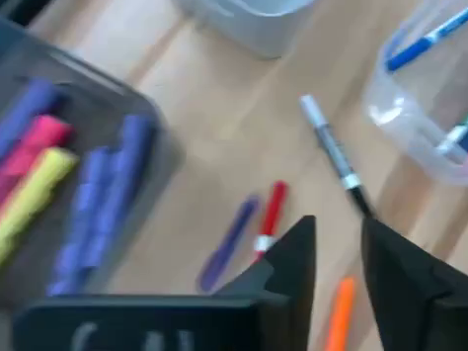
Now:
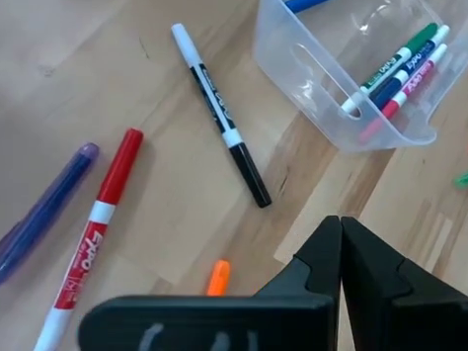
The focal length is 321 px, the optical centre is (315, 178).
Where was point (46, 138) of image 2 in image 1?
[226, 191]
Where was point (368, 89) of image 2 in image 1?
[462, 128]
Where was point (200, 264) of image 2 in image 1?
[331, 281]
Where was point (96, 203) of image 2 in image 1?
[258, 236]
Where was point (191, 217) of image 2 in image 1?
[322, 244]
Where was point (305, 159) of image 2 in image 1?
[410, 193]
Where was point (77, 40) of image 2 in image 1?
[240, 117]
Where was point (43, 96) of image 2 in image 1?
[222, 161]
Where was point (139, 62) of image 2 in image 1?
[280, 128]
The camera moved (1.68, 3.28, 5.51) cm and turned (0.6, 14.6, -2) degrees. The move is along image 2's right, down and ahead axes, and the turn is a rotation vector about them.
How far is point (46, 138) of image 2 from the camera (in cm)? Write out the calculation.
Match in image 1: (226, 191)
Lens distortion: small
Corrected for the turn = (226, 191) rotated by (-0.6, -14.6, 2) degrees = (128, 191)
Parallax in x = 128 − 46 = 82 px
Pixels from centre = 128 − 315 = -187 px
Depth = (focal length × move right − pixels from centre × move ahead) / parallax = (321 × 1.68 − (-187) × 5.51) / 82 = (539.28 − (-1030.37)) / 82 = 1569.65 / 82 = 19.1 cm
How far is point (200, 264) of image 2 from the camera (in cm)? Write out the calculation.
Match in image 1: (331, 281)
Lens distortion: small
Corrected for the turn = (331, 281) rotated by (-0.6, -14.6, 2) degrees = (244, 286)
Parallax in x = 244 − 200 = 44 px
Pixels from centre = 244 − 315 = -71 px
Depth = (focal length × move right − pixels from centre × move ahead) / parallax = (321 × 1.68 − (-71) × 5.51) / 44 = (539.28 − (-391.21)) / 44 = 930.49 / 44 = 21.1 cm
